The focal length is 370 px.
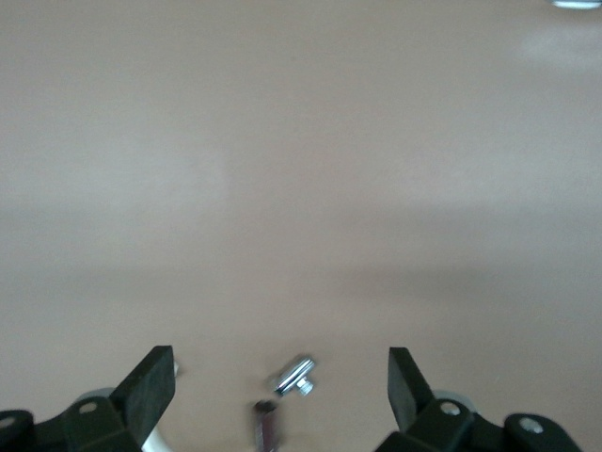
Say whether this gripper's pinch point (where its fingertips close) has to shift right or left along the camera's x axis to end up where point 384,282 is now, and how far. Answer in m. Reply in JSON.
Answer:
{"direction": "right", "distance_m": 0.112}

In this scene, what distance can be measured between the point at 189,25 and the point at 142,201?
217 mm

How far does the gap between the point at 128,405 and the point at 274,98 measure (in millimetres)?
389

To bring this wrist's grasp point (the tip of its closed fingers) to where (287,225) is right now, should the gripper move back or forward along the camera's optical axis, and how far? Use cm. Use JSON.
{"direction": "forward", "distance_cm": 28.9}

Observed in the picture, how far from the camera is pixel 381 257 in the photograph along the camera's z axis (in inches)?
18.11

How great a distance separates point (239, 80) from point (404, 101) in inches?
7.95

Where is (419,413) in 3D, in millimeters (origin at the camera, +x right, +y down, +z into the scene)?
(35, 55, 108)

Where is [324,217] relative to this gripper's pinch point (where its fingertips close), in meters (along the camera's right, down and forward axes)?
(0.036, -0.077, 0.289)

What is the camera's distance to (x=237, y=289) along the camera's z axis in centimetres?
45.9

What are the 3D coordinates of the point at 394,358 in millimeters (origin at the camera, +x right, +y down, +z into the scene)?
(35, 49, 140)

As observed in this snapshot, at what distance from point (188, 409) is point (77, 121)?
0.39 m

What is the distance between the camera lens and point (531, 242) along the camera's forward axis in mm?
463

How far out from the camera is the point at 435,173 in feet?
1.48

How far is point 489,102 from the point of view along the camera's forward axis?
0.45m

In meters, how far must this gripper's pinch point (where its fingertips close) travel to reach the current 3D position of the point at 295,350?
0.32

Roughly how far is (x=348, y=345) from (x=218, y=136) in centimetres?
30.9

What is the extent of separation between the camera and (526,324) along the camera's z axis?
1.552 feet

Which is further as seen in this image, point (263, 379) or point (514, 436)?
point (263, 379)

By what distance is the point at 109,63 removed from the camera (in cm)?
43.0

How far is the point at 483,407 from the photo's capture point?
482 millimetres

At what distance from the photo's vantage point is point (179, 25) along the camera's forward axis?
42.8 cm

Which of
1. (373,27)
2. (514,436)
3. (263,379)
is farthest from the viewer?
(263,379)

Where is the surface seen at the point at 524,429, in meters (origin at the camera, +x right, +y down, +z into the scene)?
(0.058, 0.052, 0.094)

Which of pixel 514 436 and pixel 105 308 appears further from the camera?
pixel 105 308

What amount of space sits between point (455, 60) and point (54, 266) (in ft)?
1.82

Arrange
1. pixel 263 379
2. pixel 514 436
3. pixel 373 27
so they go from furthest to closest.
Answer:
pixel 263 379
pixel 373 27
pixel 514 436

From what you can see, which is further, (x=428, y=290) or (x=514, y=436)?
(x=428, y=290)
